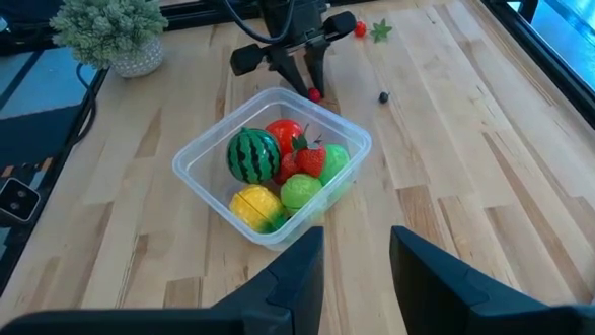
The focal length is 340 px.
> In the camera's view, would moving the gripper a little to the right bring it sideways nearer to the striped watermelon seen at (253, 155)?
No.
> If the photo is rotated 90 degrees clockwise, which ends up farther left: the red tomato seen at (287, 134) or the yellow lemon seen at (256, 207)?
The yellow lemon.
